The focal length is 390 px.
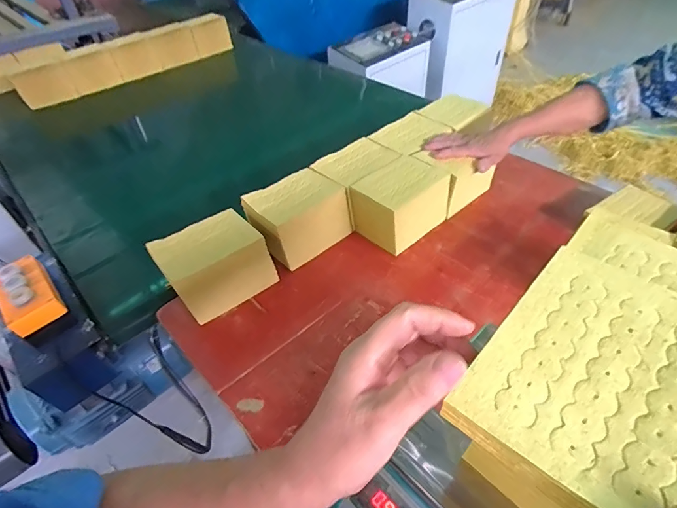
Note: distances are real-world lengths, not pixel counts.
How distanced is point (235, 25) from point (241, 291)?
1.98m

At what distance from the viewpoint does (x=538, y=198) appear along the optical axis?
867 millimetres

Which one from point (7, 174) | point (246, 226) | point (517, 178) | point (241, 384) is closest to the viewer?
point (241, 384)

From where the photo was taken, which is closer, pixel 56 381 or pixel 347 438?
pixel 347 438

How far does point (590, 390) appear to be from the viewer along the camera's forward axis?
21.3 centimetres

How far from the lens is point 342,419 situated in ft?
0.71

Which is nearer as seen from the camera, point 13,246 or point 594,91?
point 594,91

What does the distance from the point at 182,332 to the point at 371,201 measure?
15.98 inches

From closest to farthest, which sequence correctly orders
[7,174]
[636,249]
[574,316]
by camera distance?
[574,316]
[636,249]
[7,174]

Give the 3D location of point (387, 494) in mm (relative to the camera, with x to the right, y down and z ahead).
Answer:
(52, 253, 396)

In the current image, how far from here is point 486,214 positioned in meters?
0.84

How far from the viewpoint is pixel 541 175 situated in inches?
36.36

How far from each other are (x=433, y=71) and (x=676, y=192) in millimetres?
1515

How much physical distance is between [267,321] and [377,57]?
5.673 ft

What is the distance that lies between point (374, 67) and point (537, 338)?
199.6cm

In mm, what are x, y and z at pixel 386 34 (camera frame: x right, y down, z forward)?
(255, -1144, 2076)

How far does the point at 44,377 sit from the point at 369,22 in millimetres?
2674

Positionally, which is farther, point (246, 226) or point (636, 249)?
point (246, 226)

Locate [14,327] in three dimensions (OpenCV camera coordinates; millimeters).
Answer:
(-483, 111, 586)

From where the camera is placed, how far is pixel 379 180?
761 millimetres

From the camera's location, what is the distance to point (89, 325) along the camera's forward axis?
2.121 ft

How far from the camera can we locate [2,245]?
1173 millimetres

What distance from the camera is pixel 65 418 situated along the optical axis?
104.4cm
